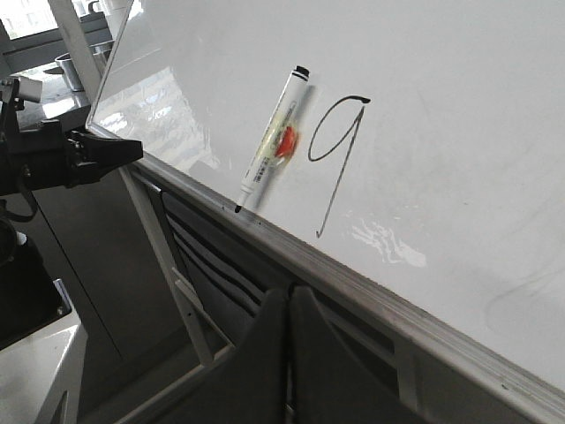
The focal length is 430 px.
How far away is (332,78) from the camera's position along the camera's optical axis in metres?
0.368

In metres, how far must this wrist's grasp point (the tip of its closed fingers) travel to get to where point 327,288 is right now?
0.203

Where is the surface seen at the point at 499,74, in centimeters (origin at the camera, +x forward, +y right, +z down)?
(26.4, 12.9, -7.8)

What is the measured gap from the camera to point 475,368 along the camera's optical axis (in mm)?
230

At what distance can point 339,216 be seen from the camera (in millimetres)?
326

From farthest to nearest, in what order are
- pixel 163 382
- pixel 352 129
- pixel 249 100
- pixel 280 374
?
pixel 163 382
pixel 249 100
pixel 352 129
pixel 280 374

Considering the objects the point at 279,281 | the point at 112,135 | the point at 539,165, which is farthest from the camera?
the point at 112,135

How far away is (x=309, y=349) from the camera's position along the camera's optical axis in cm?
8.1

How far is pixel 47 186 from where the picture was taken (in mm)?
449

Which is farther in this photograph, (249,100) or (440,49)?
(249,100)

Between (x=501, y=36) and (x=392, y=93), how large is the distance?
0.077 metres

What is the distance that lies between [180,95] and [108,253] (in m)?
0.750

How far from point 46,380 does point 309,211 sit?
337mm

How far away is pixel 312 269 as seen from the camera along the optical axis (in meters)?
0.325

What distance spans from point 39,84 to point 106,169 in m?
0.104

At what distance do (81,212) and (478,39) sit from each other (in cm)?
105.7

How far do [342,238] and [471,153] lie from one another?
10.6cm

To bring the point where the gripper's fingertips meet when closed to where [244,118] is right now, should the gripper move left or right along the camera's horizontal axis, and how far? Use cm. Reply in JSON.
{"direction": "left", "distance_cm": 4.4}

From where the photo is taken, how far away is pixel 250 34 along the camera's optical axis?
18.85 inches

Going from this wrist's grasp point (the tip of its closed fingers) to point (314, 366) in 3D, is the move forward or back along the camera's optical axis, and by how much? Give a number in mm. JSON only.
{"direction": "back", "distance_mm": 42}

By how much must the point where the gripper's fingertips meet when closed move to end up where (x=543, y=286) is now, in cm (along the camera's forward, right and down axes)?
(10.4, 13.0, 1.1)

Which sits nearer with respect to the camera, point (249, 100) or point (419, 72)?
point (419, 72)

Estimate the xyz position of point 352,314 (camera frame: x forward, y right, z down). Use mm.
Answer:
(314, 48, 81)

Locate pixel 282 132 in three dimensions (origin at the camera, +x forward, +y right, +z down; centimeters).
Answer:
(38.5, -0.4, -6.2)

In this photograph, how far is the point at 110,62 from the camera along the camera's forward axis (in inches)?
31.89

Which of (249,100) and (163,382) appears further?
(163,382)

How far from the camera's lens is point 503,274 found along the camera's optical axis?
235 millimetres
